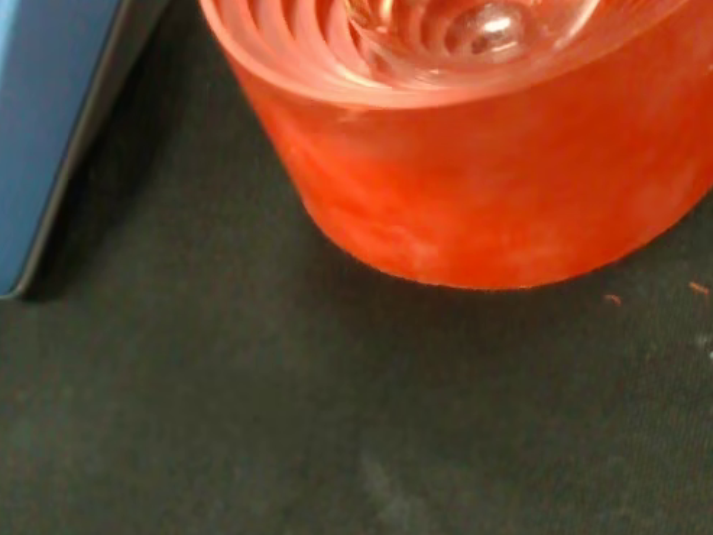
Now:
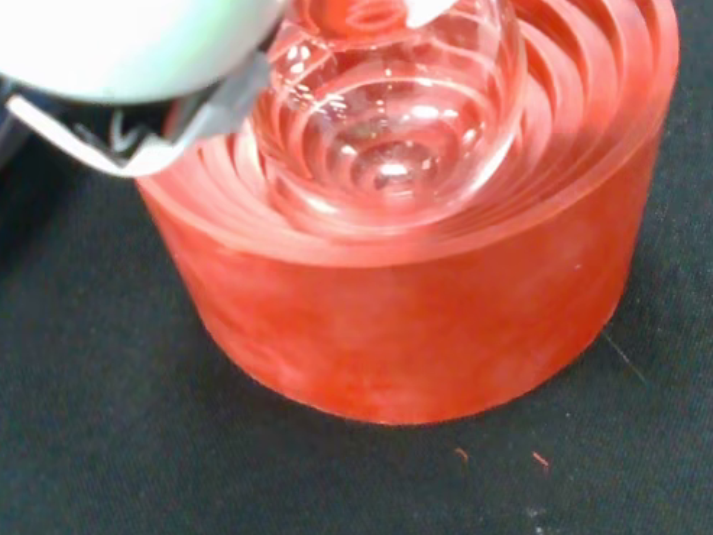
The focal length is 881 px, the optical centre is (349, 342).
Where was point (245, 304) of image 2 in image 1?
[371, 178]
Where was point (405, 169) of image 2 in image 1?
[502, 24]
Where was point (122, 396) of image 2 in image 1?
[258, 311]
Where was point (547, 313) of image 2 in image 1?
[684, 127]
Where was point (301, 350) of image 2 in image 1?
[434, 218]
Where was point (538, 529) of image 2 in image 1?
[712, 354]
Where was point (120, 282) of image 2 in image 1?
[233, 208]
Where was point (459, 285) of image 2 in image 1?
[594, 102]
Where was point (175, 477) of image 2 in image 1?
[327, 375]
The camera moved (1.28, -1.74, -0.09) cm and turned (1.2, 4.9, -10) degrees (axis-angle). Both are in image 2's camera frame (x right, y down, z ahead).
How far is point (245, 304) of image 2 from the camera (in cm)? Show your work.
In image 1: (371, 178)
Lens distortion: small
Corrected for the turn = (371, 178) rotated by (-1.2, -4.9, 10) degrees = (323, 197)
Shift in y = 197 − 304 = -107 px
Pixels from centre = 197 − 342 = -145 px
Depth = (focal length × move down − pixels from centre × move ahead) ÷ shift = (881 × (-1.74) − (-145) × (-0.09)) ÷ (-107) = (-1532.94 − 13.05) ÷ (-107) = -1545.99 ÷ (-107) = 14.4 cm
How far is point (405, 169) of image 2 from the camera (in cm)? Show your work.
In image 1: (502, 24)
Lens distortion: small
Corrected for the turn = (502, 24) rotated by (-1.2, -4.9, 10) degrees = (475, 73)
Shift in y = 73 − 169 = -96 px
Pixels from centre = 73 − 342 = -269 px
Depth = (focal length × move down − pixels from centre × move ahead) ÷ shift = (881 × (-1.74) − (-269) × (-0.09)) ÷ (-96) = (-1532.94 − 24.21) ÷ (-96) = -1557.15 ÷ (-96) = 16.2 cm
